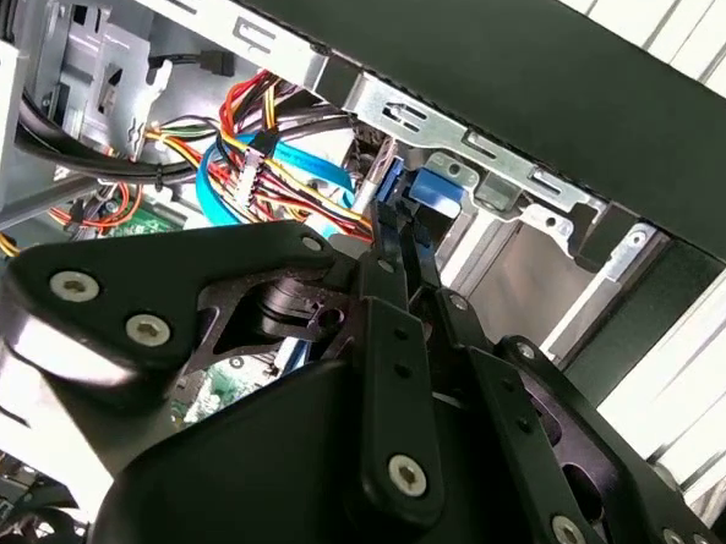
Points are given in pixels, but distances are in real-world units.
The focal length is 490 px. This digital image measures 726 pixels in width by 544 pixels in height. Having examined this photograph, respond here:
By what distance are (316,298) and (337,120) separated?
0.503 ft

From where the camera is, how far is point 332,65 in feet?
0.444

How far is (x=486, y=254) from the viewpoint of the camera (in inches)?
12.93

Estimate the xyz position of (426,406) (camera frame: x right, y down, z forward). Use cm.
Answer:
(1.0, 2.2, 7.9)

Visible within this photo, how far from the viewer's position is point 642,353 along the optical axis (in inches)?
6.11

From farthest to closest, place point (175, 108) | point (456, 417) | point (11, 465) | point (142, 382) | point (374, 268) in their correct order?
point (11, 465), point (175, 108), point (374, 268), point (456, 417), point (142, 382)

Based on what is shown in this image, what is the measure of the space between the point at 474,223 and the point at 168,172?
0.188 m

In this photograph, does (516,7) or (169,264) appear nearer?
(169,264)

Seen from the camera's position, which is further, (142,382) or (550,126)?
(550,126)

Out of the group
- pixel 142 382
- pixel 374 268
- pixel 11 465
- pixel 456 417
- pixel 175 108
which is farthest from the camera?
pixel 11 465

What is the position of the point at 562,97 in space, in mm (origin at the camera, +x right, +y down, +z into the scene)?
(53, -47, 128)

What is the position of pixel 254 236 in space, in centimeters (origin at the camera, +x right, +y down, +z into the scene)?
(-2.3, -0.8, 10.4)

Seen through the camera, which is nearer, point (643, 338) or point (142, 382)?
point (142, 382)

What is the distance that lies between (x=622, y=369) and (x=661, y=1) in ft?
0.740

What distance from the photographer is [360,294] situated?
4.21 inches

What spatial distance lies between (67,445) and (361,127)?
0.219 m

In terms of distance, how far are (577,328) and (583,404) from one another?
0.056 m

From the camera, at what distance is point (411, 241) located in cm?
15.1

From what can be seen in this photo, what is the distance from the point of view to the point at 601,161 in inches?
5.28

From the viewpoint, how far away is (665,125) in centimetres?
12.9

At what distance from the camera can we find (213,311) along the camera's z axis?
3.67 inches

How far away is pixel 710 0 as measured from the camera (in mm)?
264

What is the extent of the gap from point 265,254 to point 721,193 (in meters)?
0.127
